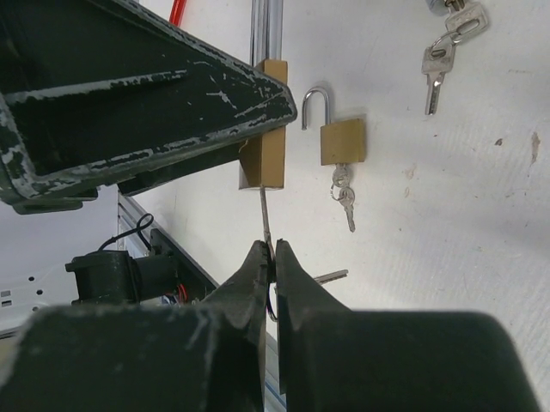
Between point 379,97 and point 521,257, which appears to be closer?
point 521,257

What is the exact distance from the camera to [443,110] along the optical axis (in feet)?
0.661

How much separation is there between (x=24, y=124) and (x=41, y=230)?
697 millimetres

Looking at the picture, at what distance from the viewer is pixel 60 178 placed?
0.085 m

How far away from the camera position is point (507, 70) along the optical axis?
175mm

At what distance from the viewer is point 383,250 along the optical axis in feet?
0.789

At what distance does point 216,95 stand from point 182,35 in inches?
0.80

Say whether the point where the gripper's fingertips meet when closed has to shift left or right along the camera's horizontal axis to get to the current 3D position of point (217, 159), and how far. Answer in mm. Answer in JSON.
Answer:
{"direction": "left", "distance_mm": 28}

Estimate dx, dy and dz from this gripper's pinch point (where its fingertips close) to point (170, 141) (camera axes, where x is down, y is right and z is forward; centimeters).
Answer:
(-3.8, -3.1, -4.6)

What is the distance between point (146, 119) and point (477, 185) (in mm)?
179

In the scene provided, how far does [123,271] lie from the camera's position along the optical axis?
17.15 inches

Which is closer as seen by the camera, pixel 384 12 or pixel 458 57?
pixel 458 57

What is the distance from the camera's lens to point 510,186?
0.585ft

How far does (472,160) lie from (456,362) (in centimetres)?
19.2

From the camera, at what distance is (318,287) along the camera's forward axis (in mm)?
92

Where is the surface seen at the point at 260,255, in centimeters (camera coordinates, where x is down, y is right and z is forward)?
(1.7, -0.6, 12.1)

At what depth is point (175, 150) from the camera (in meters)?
0.099

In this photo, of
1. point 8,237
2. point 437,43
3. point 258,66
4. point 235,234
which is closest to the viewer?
point 258,66

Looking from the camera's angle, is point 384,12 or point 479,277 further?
point 384,12

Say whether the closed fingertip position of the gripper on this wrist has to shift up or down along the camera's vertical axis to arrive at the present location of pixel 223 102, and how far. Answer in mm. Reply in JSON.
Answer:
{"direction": "up", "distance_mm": 52}

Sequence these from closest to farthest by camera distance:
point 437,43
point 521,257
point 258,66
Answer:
point 258,66, point 521,257, point 437,43

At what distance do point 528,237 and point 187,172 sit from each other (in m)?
0.180

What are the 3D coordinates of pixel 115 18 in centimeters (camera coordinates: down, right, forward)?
(-5.7, -4.8, 9.9)

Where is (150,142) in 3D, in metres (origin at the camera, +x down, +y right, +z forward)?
(-0.020, -0.038, 0.102)

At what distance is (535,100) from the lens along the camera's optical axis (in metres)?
0.167

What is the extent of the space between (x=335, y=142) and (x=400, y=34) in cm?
8.2

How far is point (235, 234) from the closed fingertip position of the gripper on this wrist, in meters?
0.242
